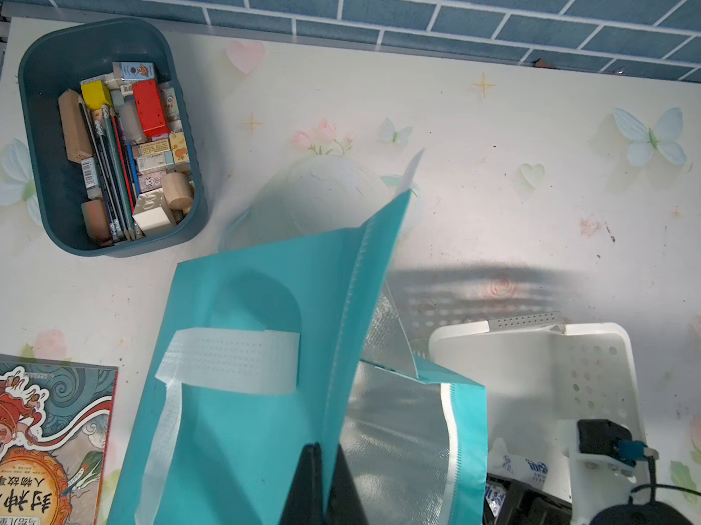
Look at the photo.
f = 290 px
**Does this frame include the illustrated book? Write 1 for yes and 0 for no.**
1

